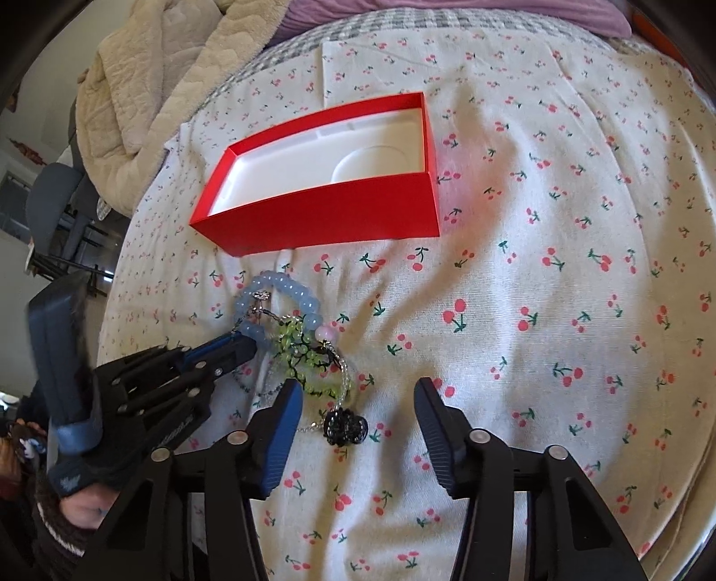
How far into the scene is point (331, 484), counting from the camera?
0.145 meters
point (537, 349) vs point (299, 147), which is further away
Point (299, 147)
0.3 meters — is point (459, 384) closer than that to the camera? Return a boolean.
True
Point (289, 145) is how far from the camera?
0.191 meters
Depth reading at point (436, 306)?
0.147 meters
Tell me the distance from the camera to point (378, 185).
0.128 meters
Estimate the distance that separates point (436, 306) and point (378, 185).
0.072 meters
